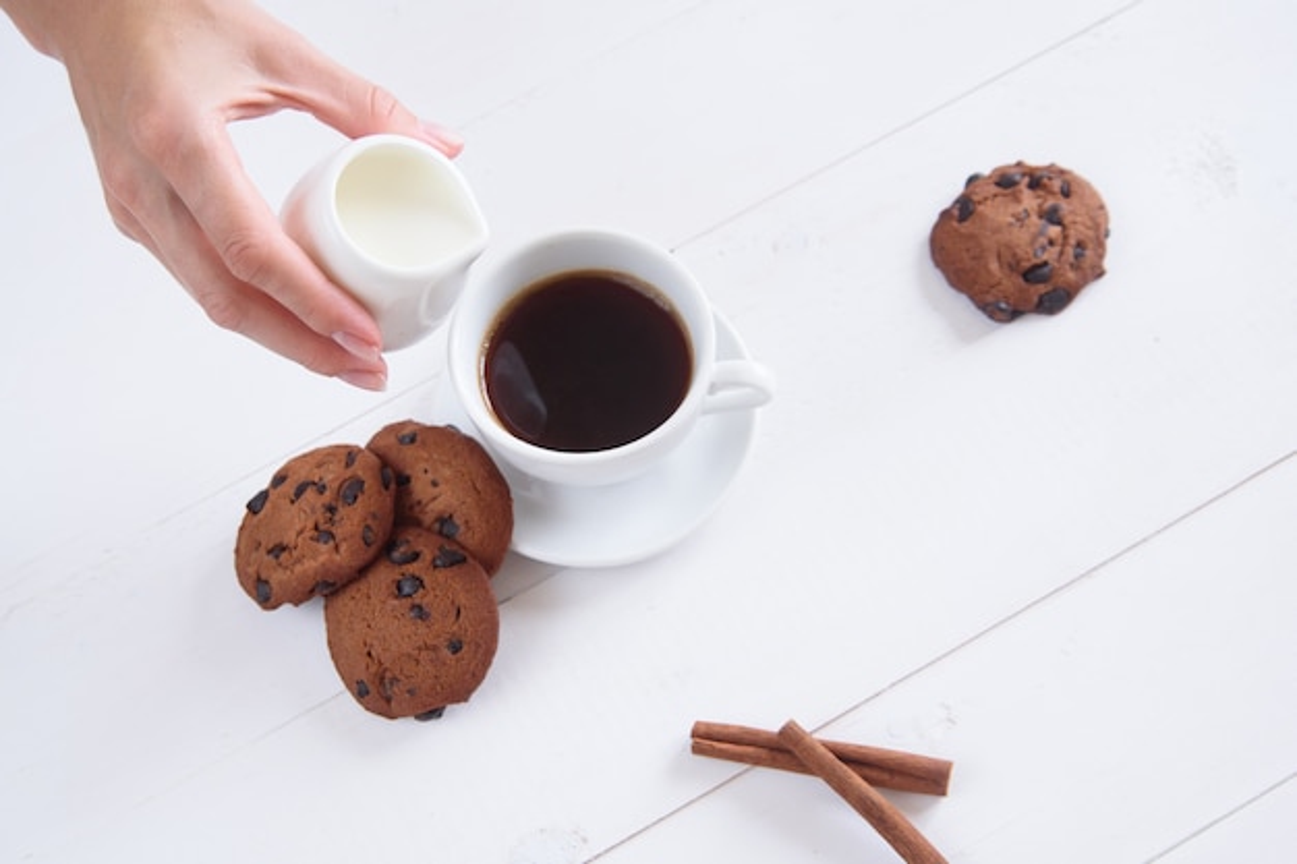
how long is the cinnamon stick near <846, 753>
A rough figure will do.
9 centimeters
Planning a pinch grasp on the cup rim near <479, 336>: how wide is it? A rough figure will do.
9 centimeters
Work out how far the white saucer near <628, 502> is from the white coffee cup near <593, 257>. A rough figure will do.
9 centimeters
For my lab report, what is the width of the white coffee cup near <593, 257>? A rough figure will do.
9 centimeters
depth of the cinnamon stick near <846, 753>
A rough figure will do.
64 centimeters
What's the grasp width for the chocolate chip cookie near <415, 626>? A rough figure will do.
6 centimeters
